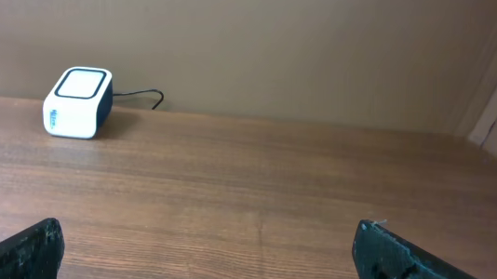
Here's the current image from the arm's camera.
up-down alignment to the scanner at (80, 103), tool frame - 10.3 cm down
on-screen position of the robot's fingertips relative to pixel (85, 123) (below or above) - below
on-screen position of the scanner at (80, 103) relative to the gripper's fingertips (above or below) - above
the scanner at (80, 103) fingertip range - 44.8 cm
